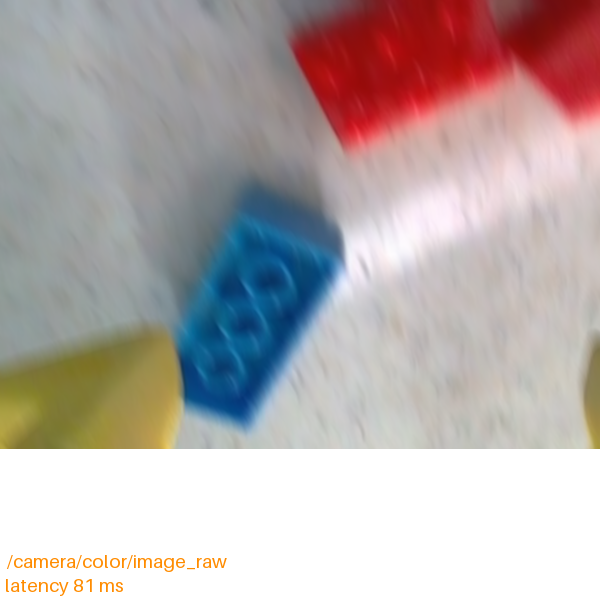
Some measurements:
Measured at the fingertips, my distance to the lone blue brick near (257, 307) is 9.4 cm.
